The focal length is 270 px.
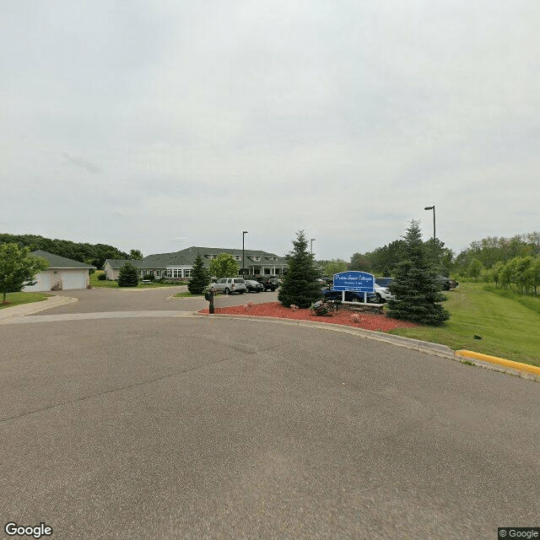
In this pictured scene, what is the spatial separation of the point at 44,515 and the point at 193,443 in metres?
1.48

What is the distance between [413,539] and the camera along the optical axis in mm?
2250

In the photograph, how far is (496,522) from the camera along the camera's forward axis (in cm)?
241

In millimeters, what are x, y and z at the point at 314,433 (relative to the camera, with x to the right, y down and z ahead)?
(605, 2229, 3752)

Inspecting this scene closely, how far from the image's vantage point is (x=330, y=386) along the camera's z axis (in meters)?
5.31

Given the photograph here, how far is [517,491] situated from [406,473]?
3.33 ft

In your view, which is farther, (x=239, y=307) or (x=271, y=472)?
(x=239, y=307)

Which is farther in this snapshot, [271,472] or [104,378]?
[104,378]

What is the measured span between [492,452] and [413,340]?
5.57m

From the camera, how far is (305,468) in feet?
10.1

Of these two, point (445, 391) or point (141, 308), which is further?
point (141, 308)

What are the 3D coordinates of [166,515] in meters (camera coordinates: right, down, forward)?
(-0.92, 2.18, 2.45)

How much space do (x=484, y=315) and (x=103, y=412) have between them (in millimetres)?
18192

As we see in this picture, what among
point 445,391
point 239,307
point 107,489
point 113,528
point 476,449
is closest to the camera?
point 113,528

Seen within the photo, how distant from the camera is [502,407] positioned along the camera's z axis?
14.8 feet

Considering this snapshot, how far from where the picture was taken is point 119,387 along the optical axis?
207 inches

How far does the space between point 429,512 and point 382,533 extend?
56 cm

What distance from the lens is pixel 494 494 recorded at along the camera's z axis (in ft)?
8.87

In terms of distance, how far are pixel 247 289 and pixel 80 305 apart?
15304 mm

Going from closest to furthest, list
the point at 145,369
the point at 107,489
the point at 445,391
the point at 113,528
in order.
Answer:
the point at 113,528 → the point at 107,489 → the point at 445,391 → the point at 145,369

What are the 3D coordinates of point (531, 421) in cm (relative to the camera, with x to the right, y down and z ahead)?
(387, 225, 407)

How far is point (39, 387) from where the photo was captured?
523 centimetres

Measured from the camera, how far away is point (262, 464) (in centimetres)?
313
